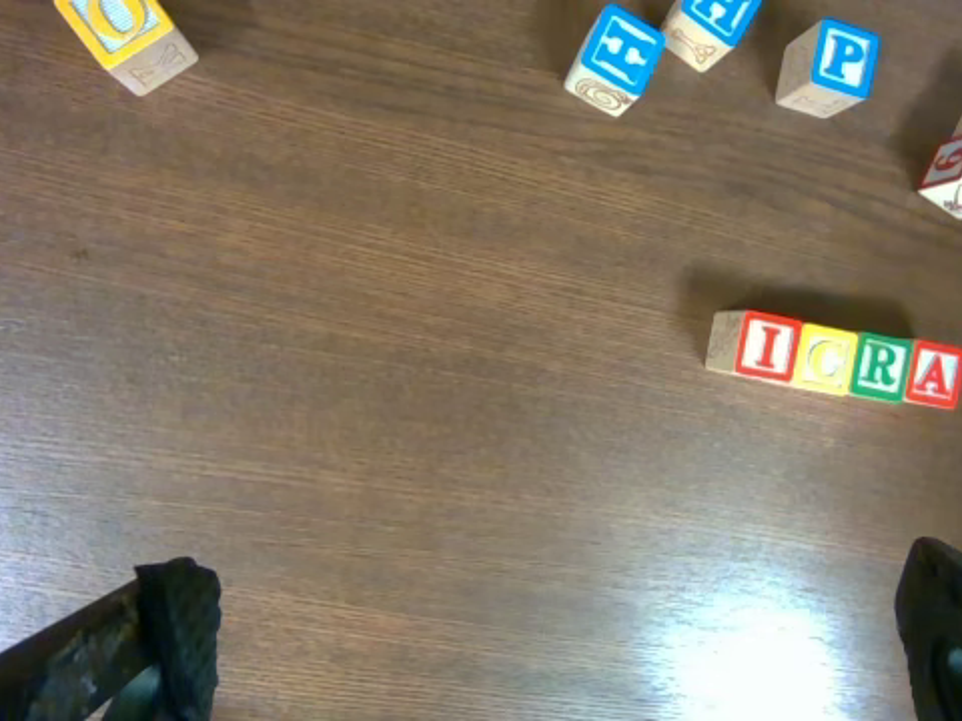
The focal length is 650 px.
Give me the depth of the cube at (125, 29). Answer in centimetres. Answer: 24.0
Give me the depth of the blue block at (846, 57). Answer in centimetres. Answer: 29.7
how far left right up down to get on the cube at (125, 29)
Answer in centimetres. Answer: left 15.3 and up 7.8
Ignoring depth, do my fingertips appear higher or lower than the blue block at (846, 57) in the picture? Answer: lower
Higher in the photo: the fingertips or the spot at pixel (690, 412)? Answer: the spot at pixel (690, 412)
